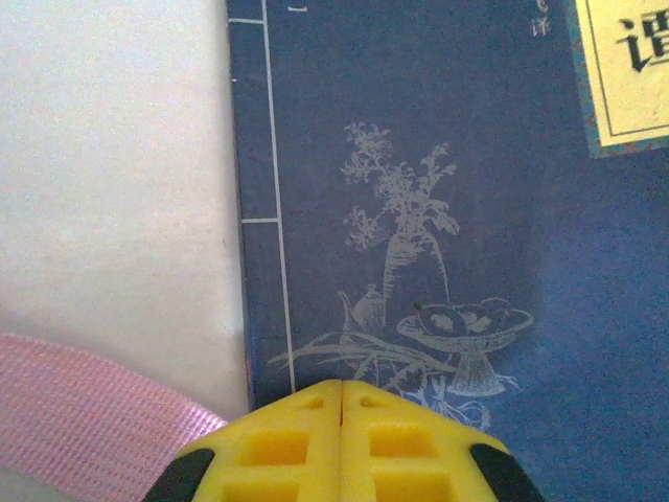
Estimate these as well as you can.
Let me know the depth of the book at x=440, y=261.
0.101 m
Estimate how far from the lens the cream label at x=627, y=74 is.
0.116 m
Report the depth value at the spot at pixel x=202, y=33.
0.098 m
